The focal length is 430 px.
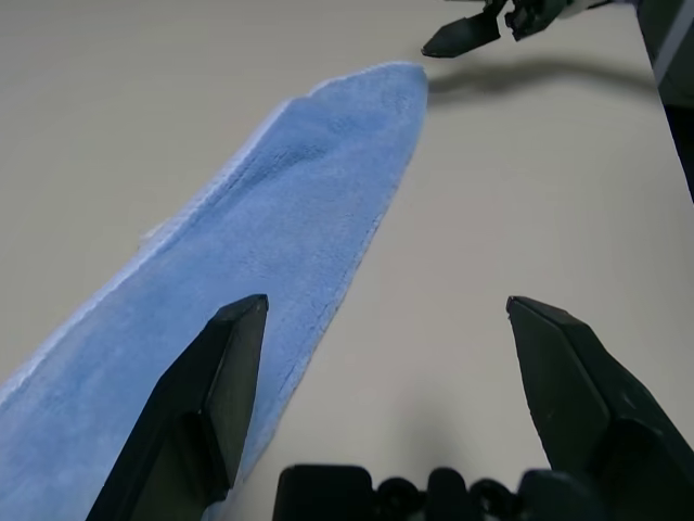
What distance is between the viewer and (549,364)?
0.314 ft

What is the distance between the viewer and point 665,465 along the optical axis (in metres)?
0.065

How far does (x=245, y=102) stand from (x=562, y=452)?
36.0 centimetres

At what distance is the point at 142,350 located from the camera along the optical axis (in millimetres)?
193

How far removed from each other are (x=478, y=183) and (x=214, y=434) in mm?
262

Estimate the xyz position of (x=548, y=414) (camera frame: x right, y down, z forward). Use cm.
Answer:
(4.4, 3.3, 9.3)

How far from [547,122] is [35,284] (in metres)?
0.385

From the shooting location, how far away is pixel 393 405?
18.9cm

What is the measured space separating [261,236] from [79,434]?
12.8 centimetres

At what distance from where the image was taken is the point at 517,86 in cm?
40.8

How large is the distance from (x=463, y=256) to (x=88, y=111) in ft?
1.080

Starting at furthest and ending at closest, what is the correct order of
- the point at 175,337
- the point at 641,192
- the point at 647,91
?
1. the point at 647,91
2. the point at 641,192
3. the point at 175,337

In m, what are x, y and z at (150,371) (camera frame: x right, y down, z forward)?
(-0.086, 0.047, 0.186)

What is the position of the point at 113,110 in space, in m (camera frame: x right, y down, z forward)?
(-0.198, -0.130, 0.359)

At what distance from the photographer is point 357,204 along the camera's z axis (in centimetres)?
26.7

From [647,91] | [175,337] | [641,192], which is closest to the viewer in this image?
[175,337]

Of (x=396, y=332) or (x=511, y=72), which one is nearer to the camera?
(x=396, y=332)

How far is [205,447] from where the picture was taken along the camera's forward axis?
0.081 meters

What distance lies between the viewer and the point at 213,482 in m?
0.087

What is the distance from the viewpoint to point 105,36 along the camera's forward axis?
1.562ft

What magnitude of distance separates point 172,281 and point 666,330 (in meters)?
0.254

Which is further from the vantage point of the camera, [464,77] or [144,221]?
[464,77]

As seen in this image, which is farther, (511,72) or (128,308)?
(511,72)
